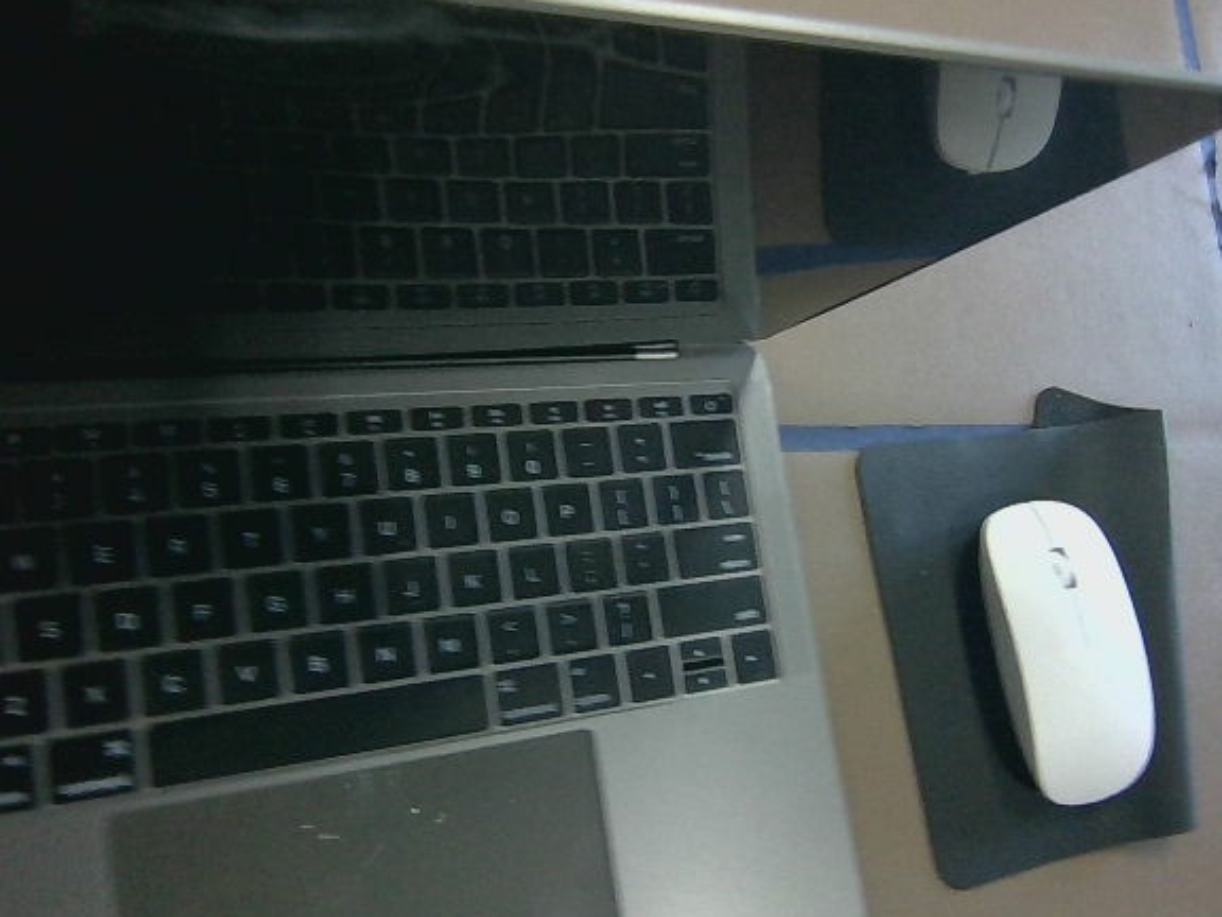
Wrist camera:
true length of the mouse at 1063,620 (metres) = 0.112
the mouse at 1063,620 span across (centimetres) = 5.6
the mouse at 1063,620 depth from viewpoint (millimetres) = 361
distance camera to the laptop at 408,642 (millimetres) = 300
